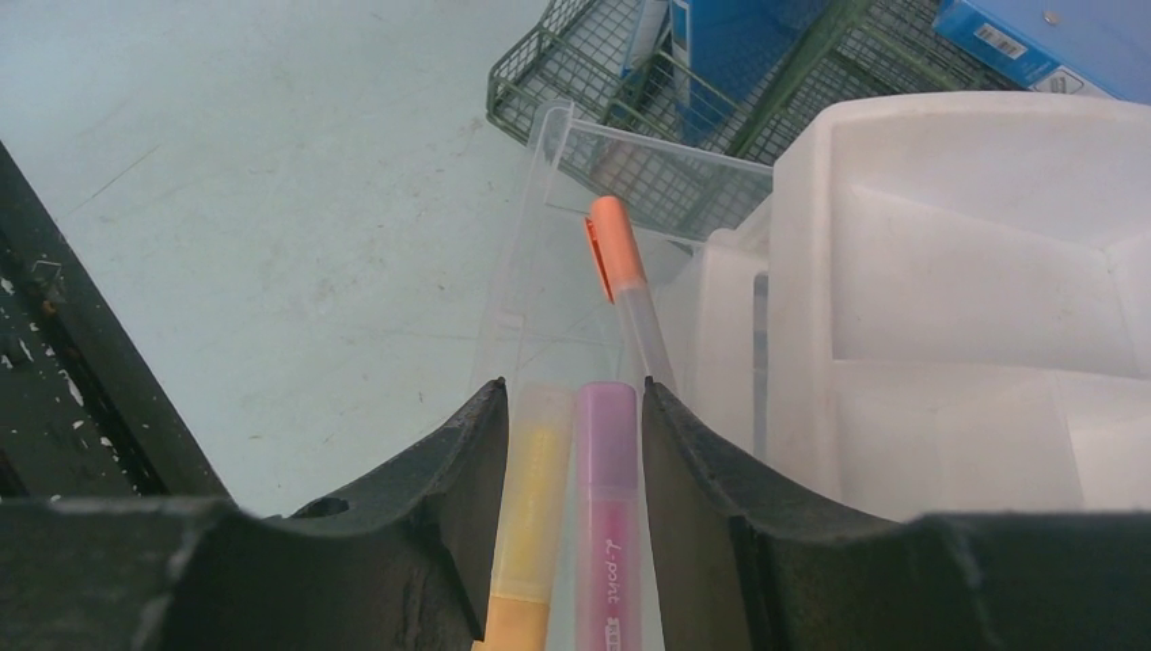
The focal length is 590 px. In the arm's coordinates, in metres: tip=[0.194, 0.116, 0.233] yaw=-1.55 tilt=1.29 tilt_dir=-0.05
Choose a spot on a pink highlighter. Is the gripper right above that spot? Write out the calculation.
Pink highlighter: at (607, 488)
Where the gripper would land: (529, 446)
Offset right in the picture ≈ 0.029 m
Offset up in the picture ≈ -0.016 m
Picture right, in the arm's axes = (cos(yaw), sin(yaw)) = (cos(-1.55), sin(-1.55)) = (0.021, -1.000)
Picture up, in the arm's axes = (-sin(yaw), cos(yaw)) = (1.000, 0.021)
Move = offset right × picture right + offset up × picture up = 0.029 × (0.021, -1.000) + (-0.016) × (1.000, 0.021) = (-0.015, -0.029) m
Goal = tip + move = (0.194, 0.116) + (-0.015, -0.029) = (0.179, 0.087) m
Length of the move = √((-0.015)² + (-0.029)²) = 0.033 m
Lined up (within 0.02 m)? 0.033 ≥ 0.02, so no
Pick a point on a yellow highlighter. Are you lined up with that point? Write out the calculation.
Yellow highlighter: at (538, 503)
Where the gripper would land: (529, 446)
Offset right in the picture ≈ 0.005 m
Offset up in the picture ≈ -0.020 m
Picture right, in the arm's axes = (cos(yaw), sin(yaw)) = (cos(-1.55), sin(-1.55)) = (0.021, -1.000)
Picture up, in the arm's axes = (-sin(yaw), cos(yaw)) = (1.000, 0.021)
Move = offset right × picture right + offset up × picture up = 0.005 × (0.021, -1.000) + (-0.020) × (1.000, 0.021) = (-0.020, -0.005) m
Goal = tip + move = (0.194, 0.116) + (-0.020, -0.005) = (0.174, 0.111) m
Length of the move = √((-0.020)² + (-0.005)²) = 0.021 m
Lined up (within 0.02 m)? 0.021 ≥ 0.02, so no
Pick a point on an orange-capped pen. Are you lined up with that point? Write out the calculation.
Orange-capped pen: at (616, 257)
Where the gripper would land: (529, 446)
Offset right in the picture ≈ 0.034 m
Offset up in the picture ≈ 0.079 m
Picture right, in the arm's axes = (cos(yaw), sin(yaw)) = (cos(-1.55), sin(-1.55)) = (0.021, -1.000)
Picture up, in the arm's axes = (-sin(yaw), cos(yaw)) = (1.000, 0.021)
Move = offset right × picture right + offset up × picture up = 0.034 × (0.021, -1.000) + 0.079 × (1.000, 0.021) = (0.080, -0.032) m
Goal = tip + move = (0.194, 0.116) + (0.080, -0.032) = (0.274, 0.084) m
Length of the move = √(0.080² + (-0.032)²) = 0.086 m
Lined up (within 0.02 m)? 0.086 ≥ 0.02, so no
